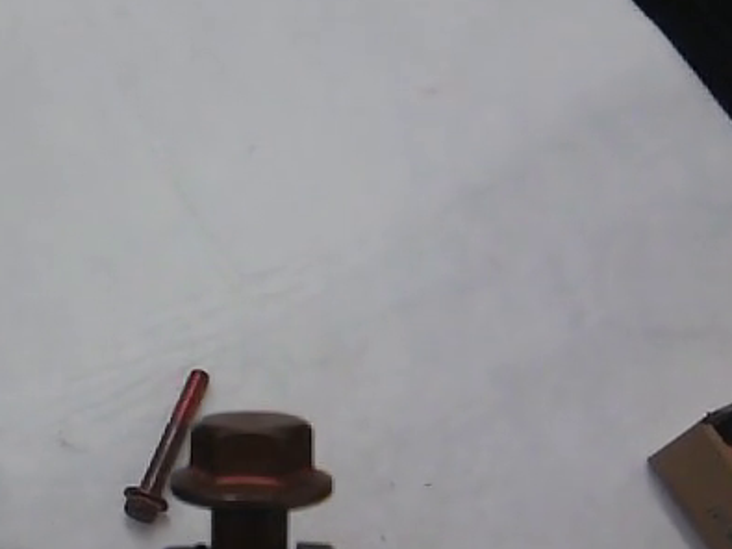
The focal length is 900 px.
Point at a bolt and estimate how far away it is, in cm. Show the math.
Pixel: (143, 501)
Edges: (135, 518), (204, 393)
Apparent size = √((204 − 135)² + (518 − 393)²) = 143 px
Physical size ≈ 6.6 cm
Depth = focal length × physical size ÷ apparent size = 900 × 6.6 ÷ 143 = 41.5 cm
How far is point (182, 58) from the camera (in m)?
0.502
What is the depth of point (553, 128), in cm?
49.5
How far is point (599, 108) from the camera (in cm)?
50.2
